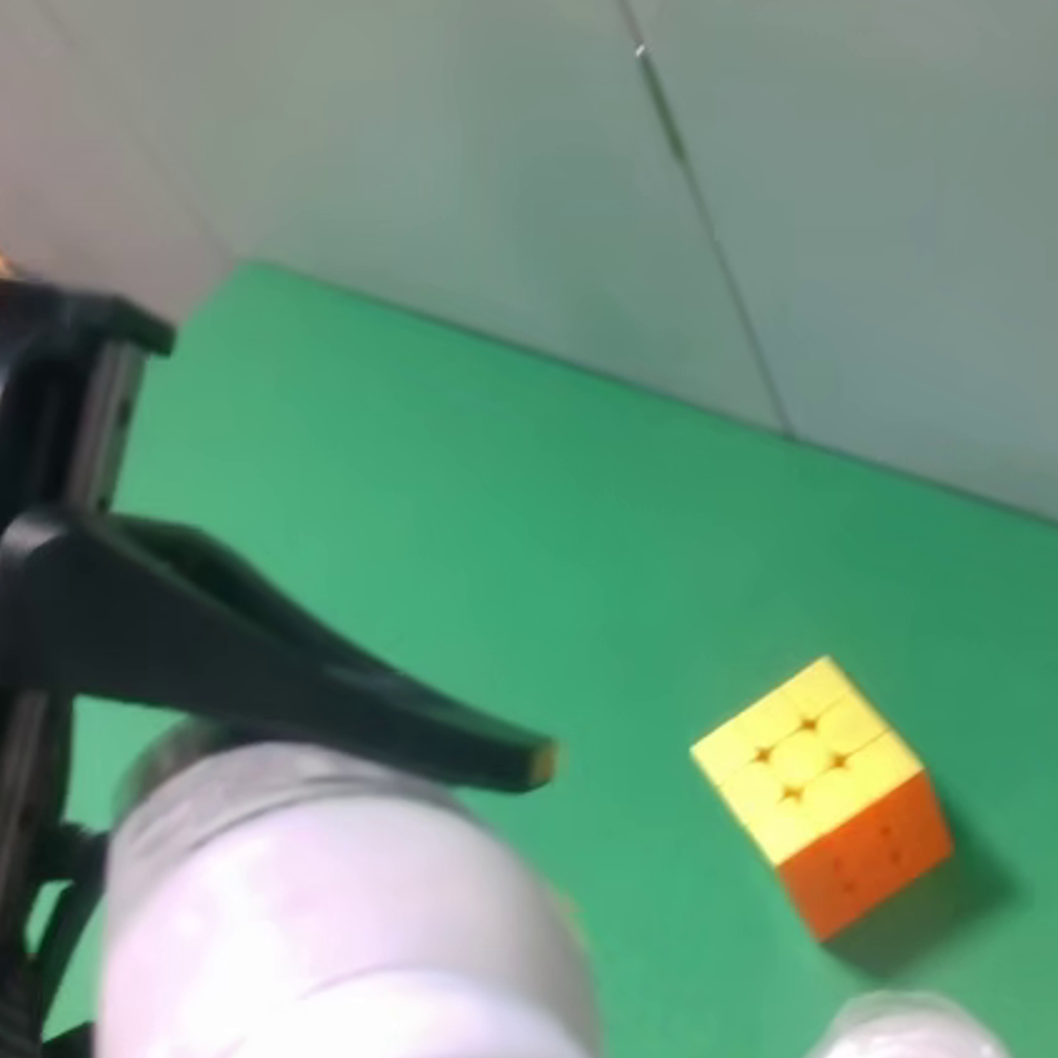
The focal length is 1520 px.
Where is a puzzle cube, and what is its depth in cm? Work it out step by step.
Position in the image: (811, 770)
Edges: (764, 697), (894, 890)
Span in the image = √((894 − 764)² + (890 − 697)²) = 233 px
Actual span ≈ 7.3 cm
Depth = focal length × actual span / span in the image = 1520 × 7.3 / 233 = 47.6 cm
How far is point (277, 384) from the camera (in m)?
0.741
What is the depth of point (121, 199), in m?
0.854
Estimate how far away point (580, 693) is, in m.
0.571
